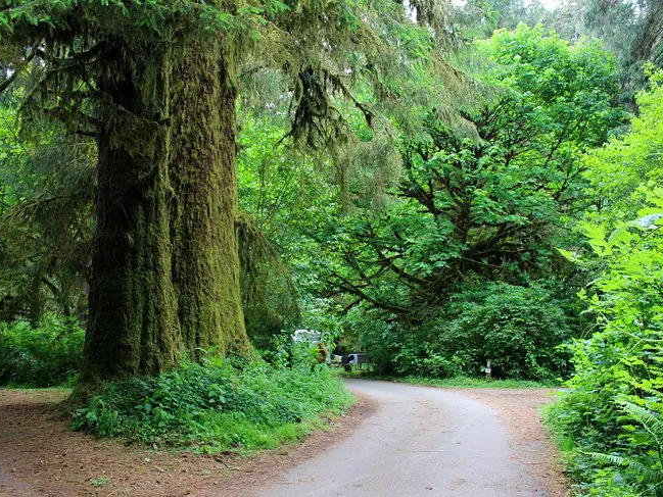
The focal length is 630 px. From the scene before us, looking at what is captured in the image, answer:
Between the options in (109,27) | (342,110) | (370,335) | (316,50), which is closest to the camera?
(109,27)

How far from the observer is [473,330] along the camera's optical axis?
20594 millimetres

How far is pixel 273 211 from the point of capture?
60.8 ft

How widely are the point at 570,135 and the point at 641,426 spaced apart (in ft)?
64.4

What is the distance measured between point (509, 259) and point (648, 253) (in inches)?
666

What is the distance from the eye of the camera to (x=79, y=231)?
12.1 meters

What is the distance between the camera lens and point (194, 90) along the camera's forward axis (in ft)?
33.9

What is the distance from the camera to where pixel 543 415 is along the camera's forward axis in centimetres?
1015

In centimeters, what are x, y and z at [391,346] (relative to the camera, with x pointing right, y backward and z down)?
(226, -2342, 367)

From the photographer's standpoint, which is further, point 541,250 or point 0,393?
point 541,250

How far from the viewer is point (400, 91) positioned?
13.0 m

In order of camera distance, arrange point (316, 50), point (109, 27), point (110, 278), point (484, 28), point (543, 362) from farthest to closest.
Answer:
point (543, 362), point (484, 28), point (316, 50), point (110, 278), point (109, 27)

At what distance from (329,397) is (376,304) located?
12541 mm

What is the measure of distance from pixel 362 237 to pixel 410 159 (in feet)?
10.8

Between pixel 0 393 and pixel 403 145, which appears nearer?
pixel 0 393

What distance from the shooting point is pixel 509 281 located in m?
22.9

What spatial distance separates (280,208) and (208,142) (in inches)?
334

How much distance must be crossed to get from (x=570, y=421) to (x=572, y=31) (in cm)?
4438

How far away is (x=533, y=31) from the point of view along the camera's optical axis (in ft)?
82.3

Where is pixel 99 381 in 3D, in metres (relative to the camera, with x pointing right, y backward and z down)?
(-3.11, -8.47, 1.78)

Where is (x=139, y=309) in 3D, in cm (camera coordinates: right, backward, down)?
(-265, -870, 85)

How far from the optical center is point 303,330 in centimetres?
1453

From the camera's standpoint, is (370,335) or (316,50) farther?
(370,335)
